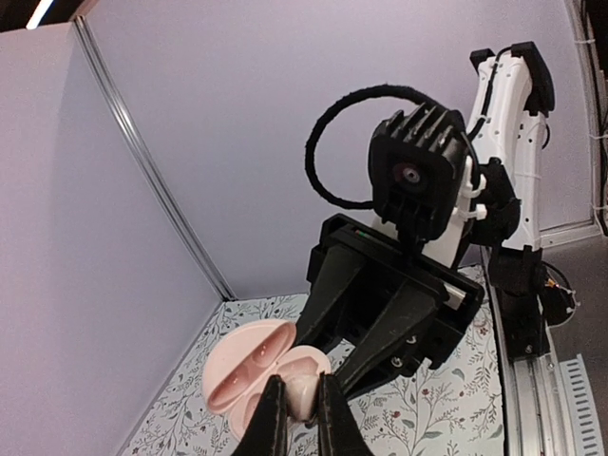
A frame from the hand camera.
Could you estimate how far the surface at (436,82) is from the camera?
Roughly 20.3 inches
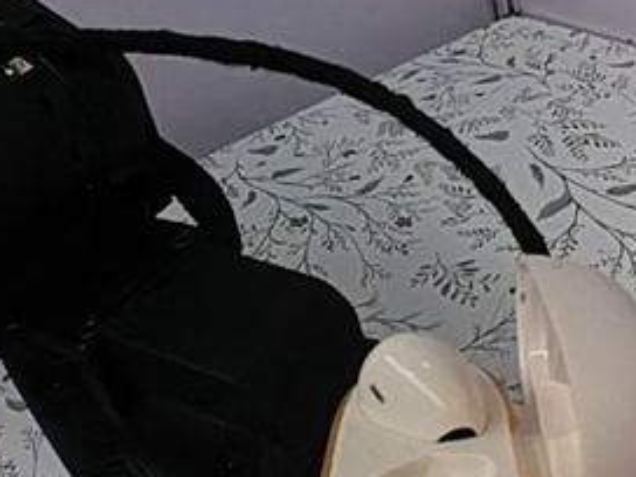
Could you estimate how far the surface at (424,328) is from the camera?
Roughly 19.5 inches
